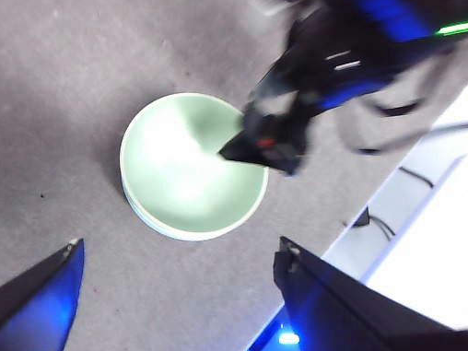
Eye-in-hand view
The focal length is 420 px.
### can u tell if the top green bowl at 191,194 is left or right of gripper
right

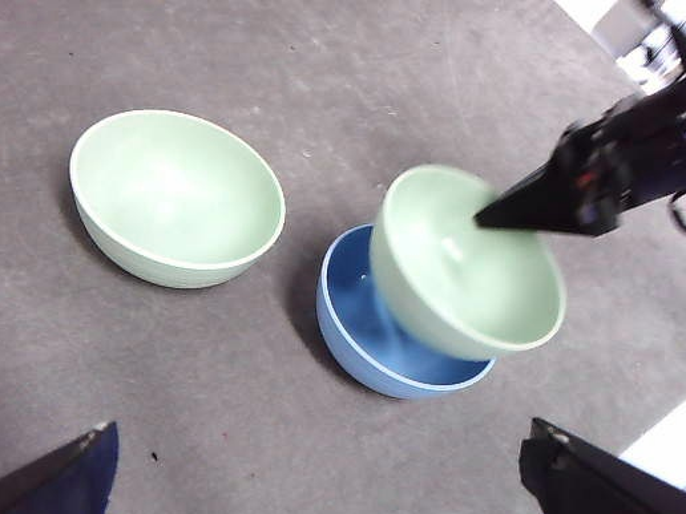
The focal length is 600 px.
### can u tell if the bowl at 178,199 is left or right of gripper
left

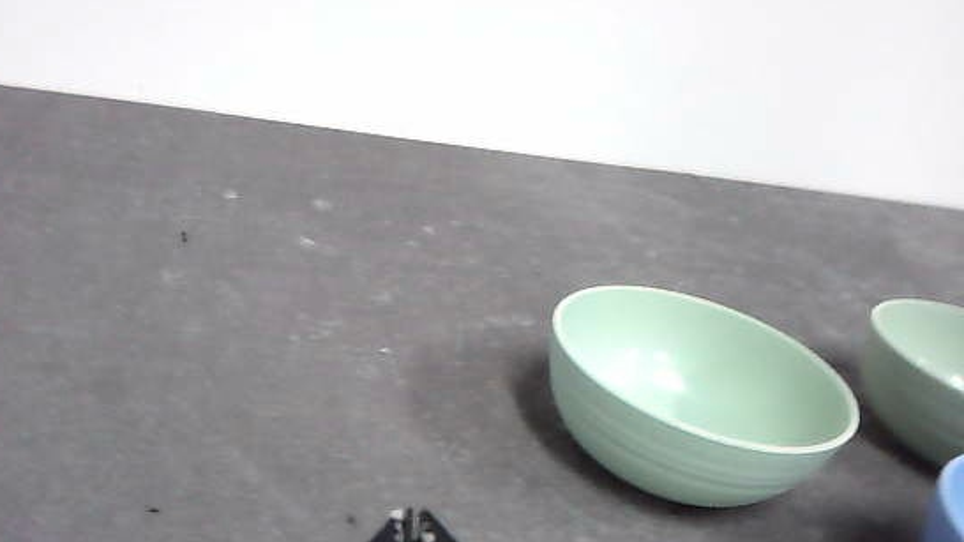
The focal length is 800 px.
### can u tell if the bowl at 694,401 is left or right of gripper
right

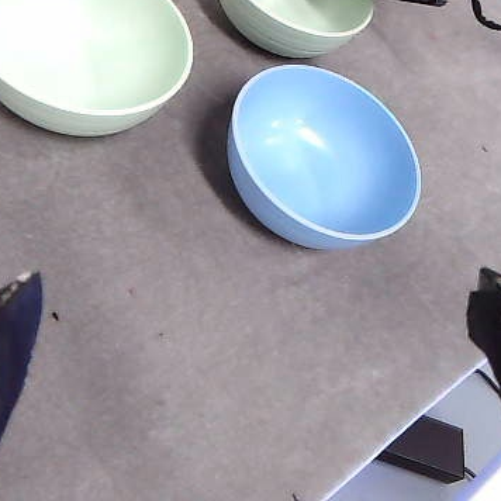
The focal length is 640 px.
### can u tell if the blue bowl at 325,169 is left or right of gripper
right

